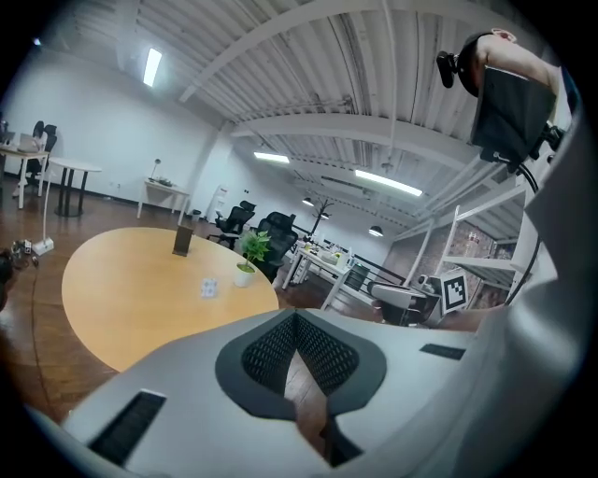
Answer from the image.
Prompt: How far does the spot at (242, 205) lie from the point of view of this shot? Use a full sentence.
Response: Seen from the camera, the spot at (242, 205) lies at a depth of 255.5 centimetres.

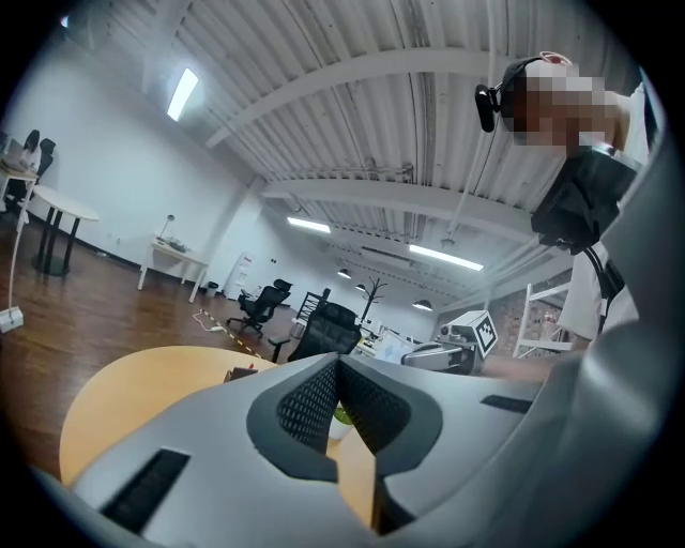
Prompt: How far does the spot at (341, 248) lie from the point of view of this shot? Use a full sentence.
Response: Seen from the camera, the spot at (341, 248) lies at a depth of 533.6 centimetres.

